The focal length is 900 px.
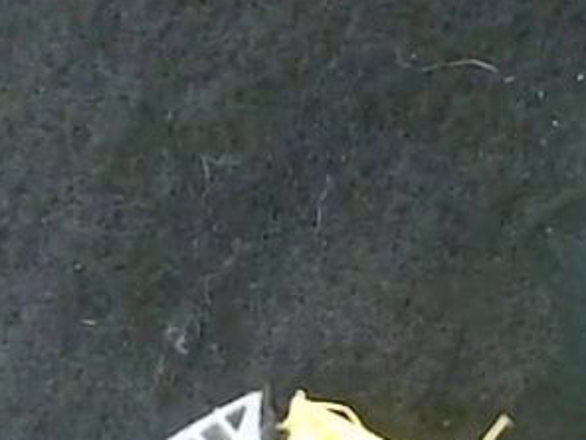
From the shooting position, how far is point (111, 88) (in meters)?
0.150

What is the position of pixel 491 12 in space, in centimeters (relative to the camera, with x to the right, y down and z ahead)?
(3.2, -3.4, 14.7)

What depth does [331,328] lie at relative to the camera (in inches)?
5.57

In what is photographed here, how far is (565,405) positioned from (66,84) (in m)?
0.096

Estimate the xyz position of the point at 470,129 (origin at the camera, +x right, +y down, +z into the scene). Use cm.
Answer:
(2.9, -1.5, 14.5)

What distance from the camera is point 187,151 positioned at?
147mm

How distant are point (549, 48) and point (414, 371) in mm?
57

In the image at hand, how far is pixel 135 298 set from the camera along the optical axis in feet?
0.478

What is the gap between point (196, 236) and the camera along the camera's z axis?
14.5 centimetres

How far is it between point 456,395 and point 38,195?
0.245ft

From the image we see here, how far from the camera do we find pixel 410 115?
146 mm

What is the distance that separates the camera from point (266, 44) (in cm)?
14.8

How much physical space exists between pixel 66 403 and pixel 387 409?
5.1 centimetres

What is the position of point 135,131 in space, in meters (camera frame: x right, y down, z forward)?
(-0.026, -0.014, 0.148)

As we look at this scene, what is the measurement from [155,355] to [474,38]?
73 millimetres

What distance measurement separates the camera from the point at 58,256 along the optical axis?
0.483 ft

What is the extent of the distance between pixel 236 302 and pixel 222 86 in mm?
35

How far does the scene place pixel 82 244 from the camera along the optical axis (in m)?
0.147
